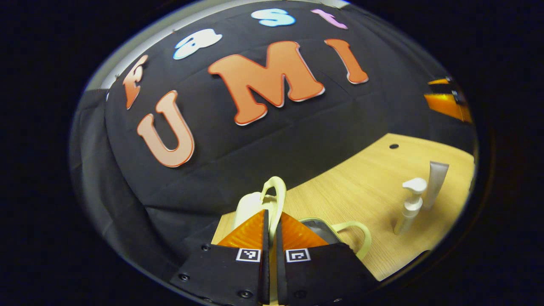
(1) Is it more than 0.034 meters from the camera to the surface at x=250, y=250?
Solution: Yes.
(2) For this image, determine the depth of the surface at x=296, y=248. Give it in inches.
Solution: 3 inches.
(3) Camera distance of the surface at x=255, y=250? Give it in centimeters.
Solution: 6 centimeters.
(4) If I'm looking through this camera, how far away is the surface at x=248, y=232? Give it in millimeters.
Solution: 92 millimeters.
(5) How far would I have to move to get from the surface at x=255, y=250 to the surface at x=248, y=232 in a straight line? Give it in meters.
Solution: 0.03 meters.
